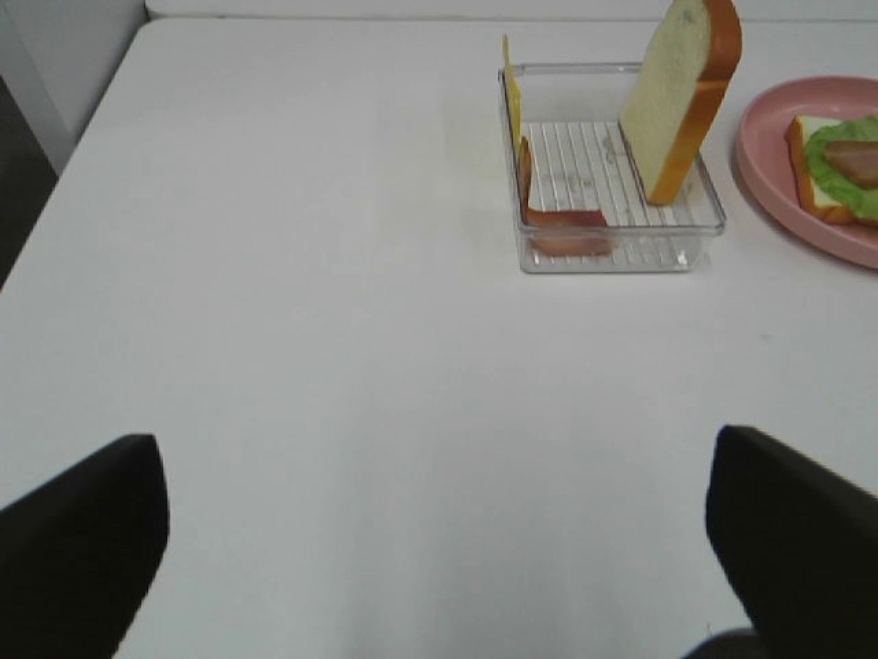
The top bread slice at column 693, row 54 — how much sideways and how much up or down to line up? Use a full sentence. Lining the jaws up with the top bread slice at column 693, row 54 requires a translation of 0.173 meters to the right and 0.064 meters up.
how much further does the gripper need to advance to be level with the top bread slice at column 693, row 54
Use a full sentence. Along where the gripper points, the separation between its tips and the top bread slice at column 693, row 54 is 0.370 meters.
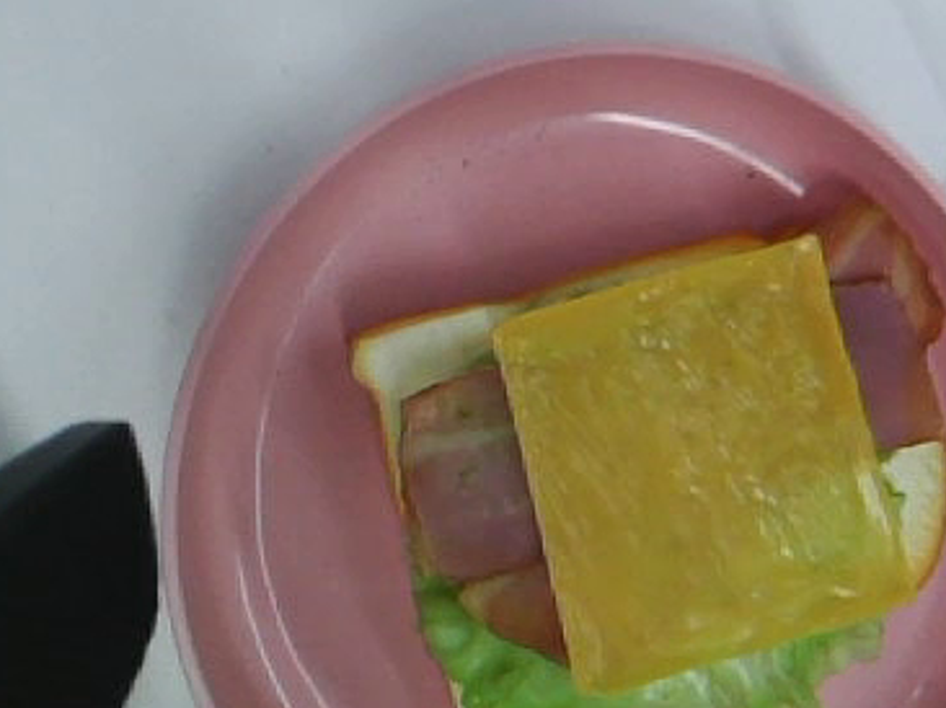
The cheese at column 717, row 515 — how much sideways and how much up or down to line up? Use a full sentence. Lining the jaws up with the cheese at column 717, row 515 requires a translation of 0.014 meters to the right and 0.108 meters down.
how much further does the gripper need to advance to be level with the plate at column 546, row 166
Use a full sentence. Along where the gripper points, the separation between its tips and the plate is 0.200 meters.
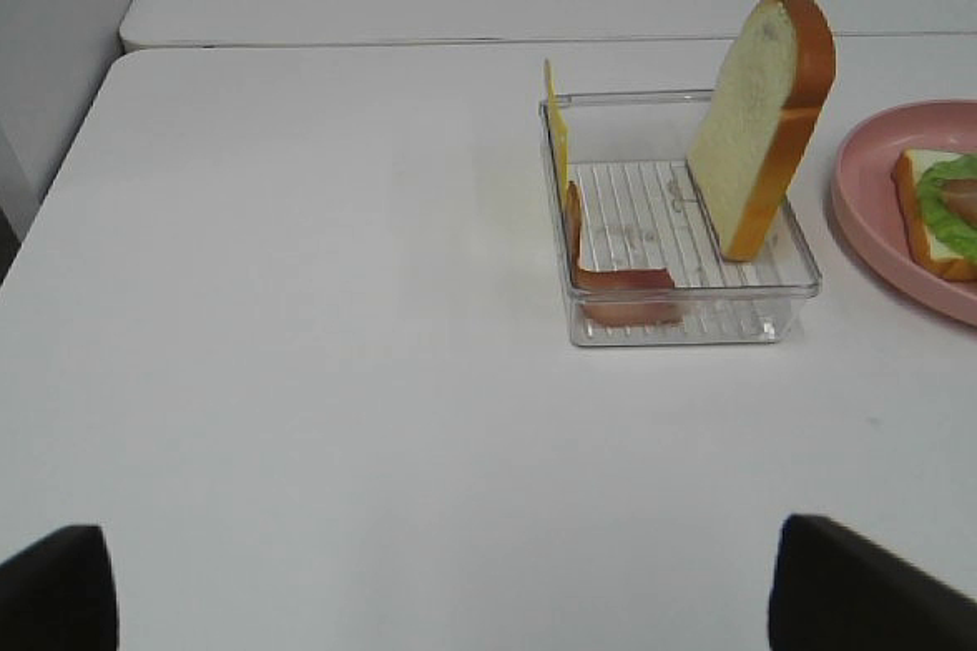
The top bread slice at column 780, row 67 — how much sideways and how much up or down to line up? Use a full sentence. Lining the jaws up with the top bread slice at column 780, row 67 requires a translation of 0.186 meters to the right and 0.063 meters up.
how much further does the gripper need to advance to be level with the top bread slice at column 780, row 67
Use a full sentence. Along where the gripper points, the separation between its tips and the top bread slice at column 780, row 67 is 0.366 meters.
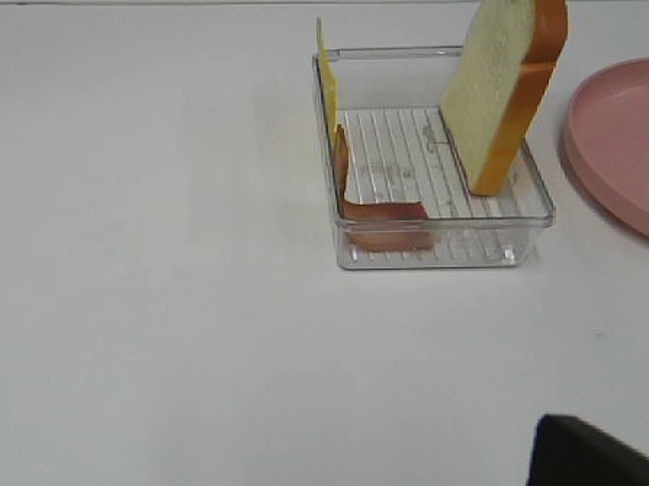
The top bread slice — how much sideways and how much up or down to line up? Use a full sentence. Lining the jaws up with the top bread slice requires a translation of 0.177 meters to the right and 0.053 meters up.
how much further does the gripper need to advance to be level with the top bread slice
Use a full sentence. Along where the gripper points, the separation between its tips and the top bread slice is 0.372 meters.
